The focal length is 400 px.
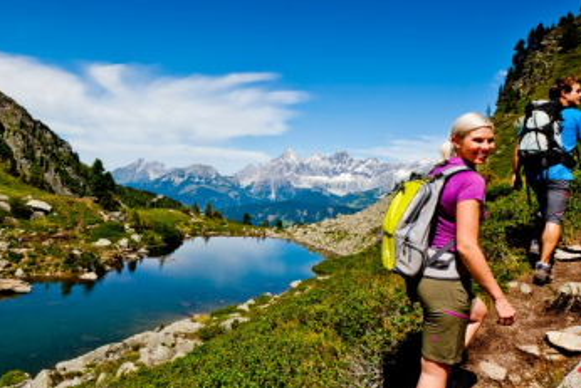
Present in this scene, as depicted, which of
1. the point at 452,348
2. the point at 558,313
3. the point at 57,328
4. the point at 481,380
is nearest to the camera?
the point at 452,348

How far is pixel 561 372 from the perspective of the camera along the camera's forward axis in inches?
240

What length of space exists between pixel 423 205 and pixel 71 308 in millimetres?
42610

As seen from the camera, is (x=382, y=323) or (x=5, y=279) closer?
(x=382, y=323)

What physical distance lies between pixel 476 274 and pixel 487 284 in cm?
18

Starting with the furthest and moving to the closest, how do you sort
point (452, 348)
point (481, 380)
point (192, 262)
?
point (192, 262) → point (481, 380) → point (452, 348)

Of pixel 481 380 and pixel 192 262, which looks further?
pixel 192 262

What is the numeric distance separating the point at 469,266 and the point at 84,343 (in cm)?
3320

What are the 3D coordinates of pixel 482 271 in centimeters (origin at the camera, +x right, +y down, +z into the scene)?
(179, 75, 432)

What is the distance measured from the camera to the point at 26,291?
40780mm

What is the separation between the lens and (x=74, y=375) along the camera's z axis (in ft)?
63.2

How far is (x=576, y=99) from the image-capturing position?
9143 millimetres

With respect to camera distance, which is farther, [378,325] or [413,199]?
[378,325]

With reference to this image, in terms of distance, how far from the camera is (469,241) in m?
4.38

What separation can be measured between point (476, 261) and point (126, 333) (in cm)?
3502

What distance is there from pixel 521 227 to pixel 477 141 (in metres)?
9.53

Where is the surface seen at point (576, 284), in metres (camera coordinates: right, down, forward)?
(4.77, 1.54, 7.92)

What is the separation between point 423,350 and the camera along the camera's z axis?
459 centimetres

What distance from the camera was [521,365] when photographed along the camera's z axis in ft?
21.4

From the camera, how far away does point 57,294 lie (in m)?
41.9

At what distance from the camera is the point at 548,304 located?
823 centimetres

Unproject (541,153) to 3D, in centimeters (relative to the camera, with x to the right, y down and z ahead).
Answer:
(489, -84, 906)

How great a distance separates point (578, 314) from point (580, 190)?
27.0 feet
